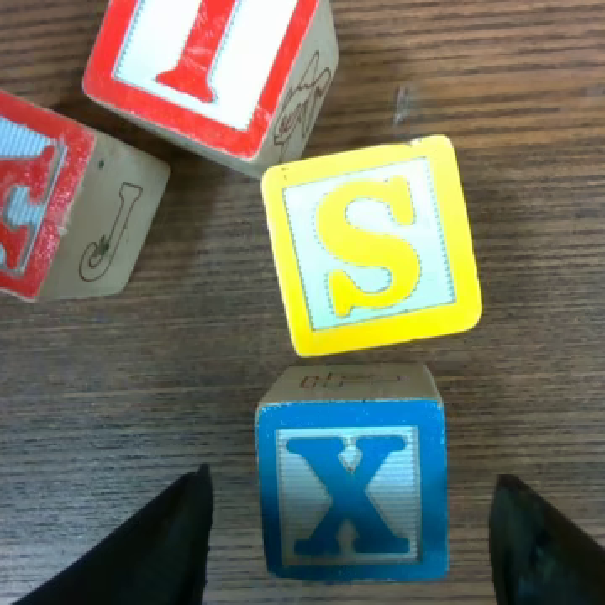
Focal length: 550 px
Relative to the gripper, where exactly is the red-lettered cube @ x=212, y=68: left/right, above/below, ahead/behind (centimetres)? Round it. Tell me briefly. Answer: Shift 2 centimetres to the left, 7 centimetres up and 2 centimetres forward.
